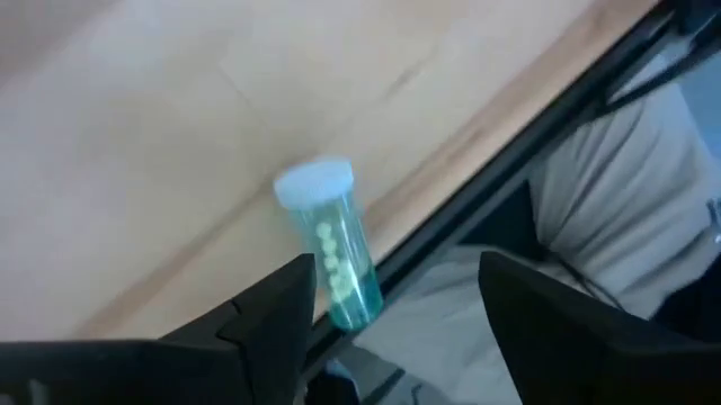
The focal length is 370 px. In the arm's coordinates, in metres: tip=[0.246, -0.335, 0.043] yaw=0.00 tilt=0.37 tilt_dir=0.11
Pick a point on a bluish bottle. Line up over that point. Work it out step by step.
Bluish bottle: at (335, 241)
Going straight down, the gripper lands at: (357, 229)
Gap right in the image: about -0.009 m
Gap up in the image: about -0.003 m
Image right, in the arm's axes = (cos(yaw), sin(yaw)) = (cos(0.00), sin(0.00)) = (1.000, 0.000)
Image up, in the arm's axes = (-sin(yaw), cos(yaw)) = (0.000, 1.000)
Move = gap right * image right + gap up * image up = -0.009 * (1.000, 0.000) + (-0.003) * (0.000, 1.000) = (-0.009, -0.003) m
New position = tip + move = (0.246, -0.335) + (-0.009, -0.003) = (0.237, -0.338) m
Distance to move = sqrt((-0.009)^2 + (-0.003)^2) = 0.009 m
Already lined up (within 0.02 m)? 0.009 < 0.02, so yes
